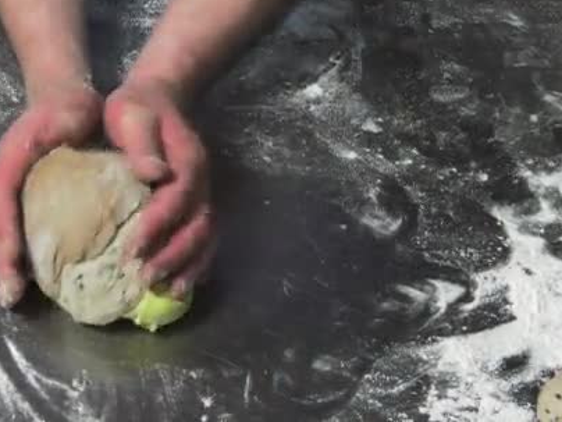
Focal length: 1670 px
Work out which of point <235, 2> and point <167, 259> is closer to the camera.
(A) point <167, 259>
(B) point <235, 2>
(A) point <167, 259>
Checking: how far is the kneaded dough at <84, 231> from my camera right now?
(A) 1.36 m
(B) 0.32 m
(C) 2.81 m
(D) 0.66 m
(A) 1.36 m
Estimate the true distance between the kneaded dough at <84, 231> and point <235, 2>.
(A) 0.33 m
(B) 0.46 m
(A) 0.33 m
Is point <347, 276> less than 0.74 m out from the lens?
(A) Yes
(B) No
(B) No
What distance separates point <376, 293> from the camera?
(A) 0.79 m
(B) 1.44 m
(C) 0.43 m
(B) 1.44 m
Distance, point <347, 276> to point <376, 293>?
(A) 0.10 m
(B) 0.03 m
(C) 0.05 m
(B) 0.03 m
